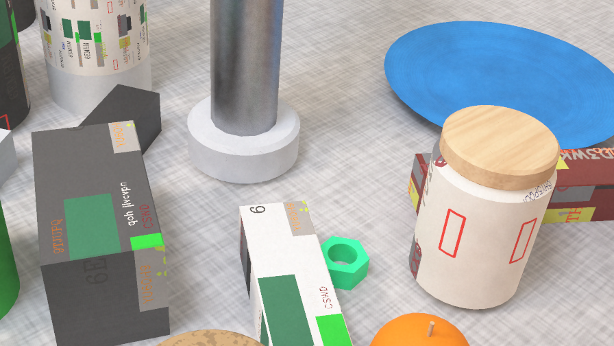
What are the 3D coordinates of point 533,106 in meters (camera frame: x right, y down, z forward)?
(0.211, -0.062, 0.694)

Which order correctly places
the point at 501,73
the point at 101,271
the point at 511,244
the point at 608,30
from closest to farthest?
the point at 101,271, the point at 511,244, the point at 501,73, the point at 608,30

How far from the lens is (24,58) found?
0.701 meters

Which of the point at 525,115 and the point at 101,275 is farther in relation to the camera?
the point at 525,115

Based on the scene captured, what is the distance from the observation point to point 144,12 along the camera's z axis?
61.9 centimetres

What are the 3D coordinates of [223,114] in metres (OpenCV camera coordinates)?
(-0.063, -0.044, 0.564)

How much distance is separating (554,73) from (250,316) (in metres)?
0.431

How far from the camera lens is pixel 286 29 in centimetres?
78.4

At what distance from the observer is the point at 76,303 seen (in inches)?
16.52

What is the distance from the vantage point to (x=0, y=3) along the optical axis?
0.549 m

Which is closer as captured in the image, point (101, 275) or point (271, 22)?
point (101, 275)

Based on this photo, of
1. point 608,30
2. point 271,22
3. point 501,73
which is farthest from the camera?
point 608,30

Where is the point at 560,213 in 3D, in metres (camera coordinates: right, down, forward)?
(0.192, 0.030, 0.564)

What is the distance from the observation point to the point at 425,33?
30.16 inches

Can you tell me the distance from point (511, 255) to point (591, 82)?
0.328 metres

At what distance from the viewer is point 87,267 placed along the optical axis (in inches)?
15.96

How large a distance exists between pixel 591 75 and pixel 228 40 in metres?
0.392

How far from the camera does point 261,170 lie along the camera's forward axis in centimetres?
57.1

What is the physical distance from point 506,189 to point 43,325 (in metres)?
0.292

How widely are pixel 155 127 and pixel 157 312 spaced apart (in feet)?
0.683

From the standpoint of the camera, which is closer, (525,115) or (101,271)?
(101,271)

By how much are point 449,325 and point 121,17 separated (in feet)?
1.161

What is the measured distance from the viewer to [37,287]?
483 mm
